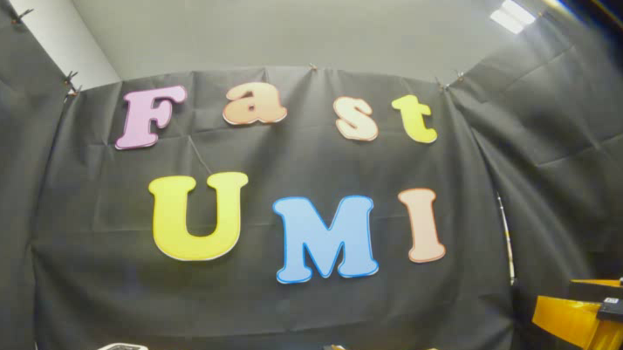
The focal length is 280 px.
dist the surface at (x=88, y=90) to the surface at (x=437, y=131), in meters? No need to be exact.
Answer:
1.94 meters
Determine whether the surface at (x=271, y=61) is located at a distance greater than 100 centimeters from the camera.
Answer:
Yes
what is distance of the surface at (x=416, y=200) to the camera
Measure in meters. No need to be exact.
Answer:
1.16 meters
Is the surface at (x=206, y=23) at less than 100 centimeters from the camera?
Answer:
No
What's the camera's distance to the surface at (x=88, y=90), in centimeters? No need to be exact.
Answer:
117 centimeters
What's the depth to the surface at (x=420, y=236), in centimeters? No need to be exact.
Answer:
108 centimeters
